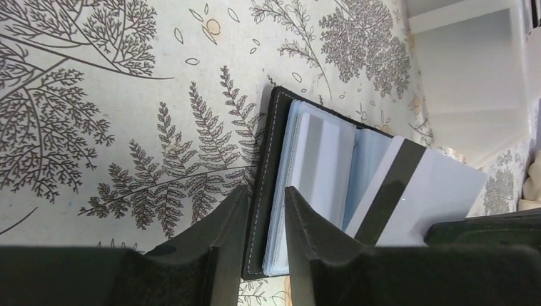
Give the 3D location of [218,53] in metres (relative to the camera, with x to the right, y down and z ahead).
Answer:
(-0.026, -0.049, 0.150)

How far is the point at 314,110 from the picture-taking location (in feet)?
0.582

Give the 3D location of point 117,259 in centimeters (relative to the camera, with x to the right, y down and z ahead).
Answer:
(-1.6, 1.1, 3.3)

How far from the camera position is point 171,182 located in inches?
5.37

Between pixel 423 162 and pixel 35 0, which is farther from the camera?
pixel 423 162

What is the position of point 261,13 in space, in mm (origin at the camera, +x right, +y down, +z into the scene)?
(-5, -75, 165)

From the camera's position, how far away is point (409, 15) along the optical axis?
0.870ft

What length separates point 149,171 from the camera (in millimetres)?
130

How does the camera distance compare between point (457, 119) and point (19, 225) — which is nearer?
point (19, 225)

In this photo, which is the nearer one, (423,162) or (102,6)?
(102,6)

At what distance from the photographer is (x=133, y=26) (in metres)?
0.124

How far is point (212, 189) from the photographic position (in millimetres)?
150

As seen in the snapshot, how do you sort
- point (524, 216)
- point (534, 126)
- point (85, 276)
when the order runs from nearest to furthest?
point (85, 276), point (524, 216), point (534, 126)

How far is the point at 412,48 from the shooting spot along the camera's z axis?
10.78 inches

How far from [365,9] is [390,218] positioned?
154mm

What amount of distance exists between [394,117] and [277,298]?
17.1 centimetres

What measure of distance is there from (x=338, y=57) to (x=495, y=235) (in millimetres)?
139

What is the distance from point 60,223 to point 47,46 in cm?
6.3

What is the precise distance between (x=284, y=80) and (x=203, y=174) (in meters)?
0.072

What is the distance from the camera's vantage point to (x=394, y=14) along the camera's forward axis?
0.253 metres

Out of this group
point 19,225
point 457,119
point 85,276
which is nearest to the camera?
point 85,276

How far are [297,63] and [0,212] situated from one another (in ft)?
0.504

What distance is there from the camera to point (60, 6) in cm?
10.9
